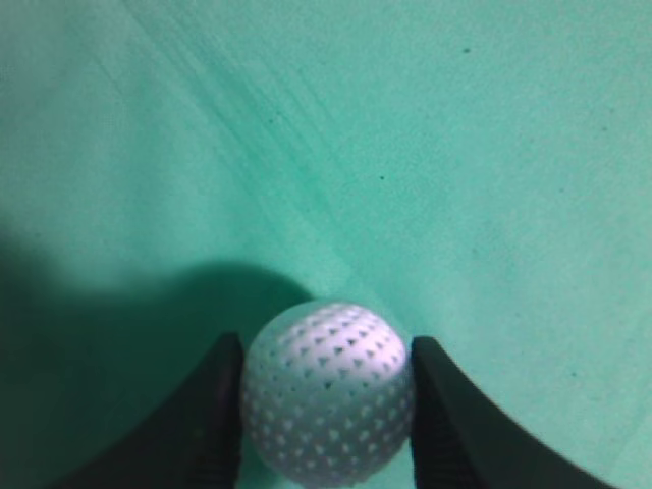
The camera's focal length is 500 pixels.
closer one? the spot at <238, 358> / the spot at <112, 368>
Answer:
the spot at <238, 358>
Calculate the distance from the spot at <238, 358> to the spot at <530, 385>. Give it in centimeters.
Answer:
9.5 cm
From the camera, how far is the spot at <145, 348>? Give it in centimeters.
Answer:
16.1 cm
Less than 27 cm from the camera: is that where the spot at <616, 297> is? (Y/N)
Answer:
Y
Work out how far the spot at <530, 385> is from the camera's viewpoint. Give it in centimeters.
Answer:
15.3 cm
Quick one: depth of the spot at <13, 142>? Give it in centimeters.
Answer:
16.9 cm
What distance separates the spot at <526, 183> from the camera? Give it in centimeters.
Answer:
15.1 cm
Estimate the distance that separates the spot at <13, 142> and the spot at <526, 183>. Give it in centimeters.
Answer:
16.7 cm
